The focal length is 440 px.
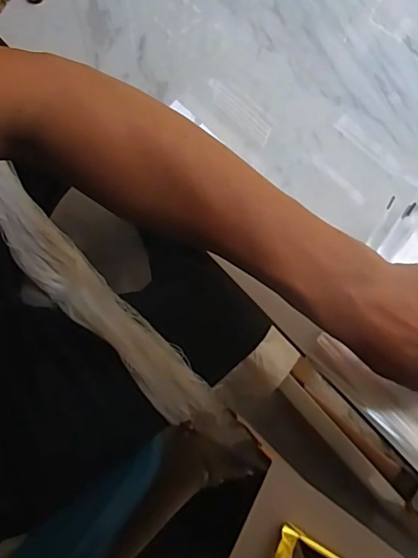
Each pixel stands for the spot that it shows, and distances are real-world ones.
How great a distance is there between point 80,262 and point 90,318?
0.345 feet

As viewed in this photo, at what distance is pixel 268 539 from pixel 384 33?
44.9 cm

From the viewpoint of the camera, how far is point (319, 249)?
27.3cm

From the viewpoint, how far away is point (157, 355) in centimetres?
53.0

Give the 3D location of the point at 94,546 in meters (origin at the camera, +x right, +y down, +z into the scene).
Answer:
(-0.132, 0.282, 0.615)

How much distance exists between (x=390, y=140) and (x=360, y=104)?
0.046 m

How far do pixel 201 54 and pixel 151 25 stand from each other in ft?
0.209

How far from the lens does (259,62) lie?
1.328ft

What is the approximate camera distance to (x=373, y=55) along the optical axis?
0.411 meters

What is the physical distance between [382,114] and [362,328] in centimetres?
23.8

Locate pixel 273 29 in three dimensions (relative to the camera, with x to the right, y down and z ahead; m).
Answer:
(0.070, -0.267, 0.413)

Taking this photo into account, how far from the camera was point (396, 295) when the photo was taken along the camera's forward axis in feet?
0.912

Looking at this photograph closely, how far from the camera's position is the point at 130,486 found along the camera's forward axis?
611 millimetres

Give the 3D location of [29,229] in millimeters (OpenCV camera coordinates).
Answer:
(-234, -72, 572)

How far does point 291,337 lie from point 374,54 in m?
0.297

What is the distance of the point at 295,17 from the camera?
0.416m

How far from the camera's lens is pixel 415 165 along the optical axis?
15.53 inches

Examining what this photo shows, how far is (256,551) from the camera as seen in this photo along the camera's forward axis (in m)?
0.344
